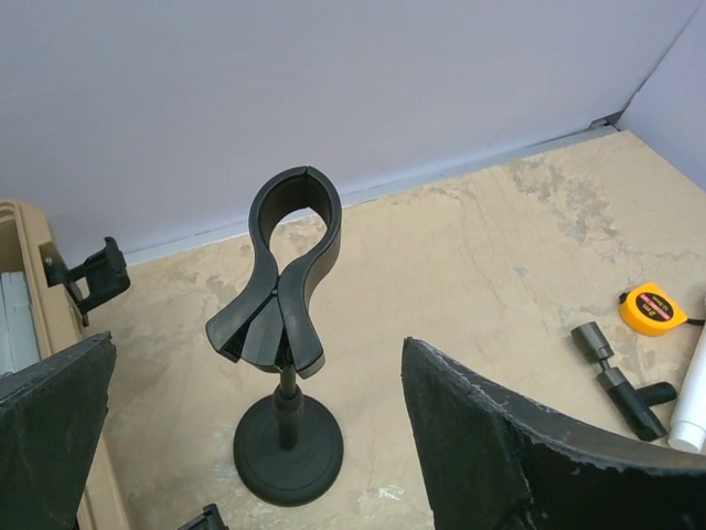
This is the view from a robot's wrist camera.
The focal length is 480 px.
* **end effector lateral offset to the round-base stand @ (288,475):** 1.2cm to the right.
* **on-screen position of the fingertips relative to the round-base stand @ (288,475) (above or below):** Above.
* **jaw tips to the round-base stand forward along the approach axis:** 7.2cm.
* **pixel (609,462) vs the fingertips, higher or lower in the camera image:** Lower.
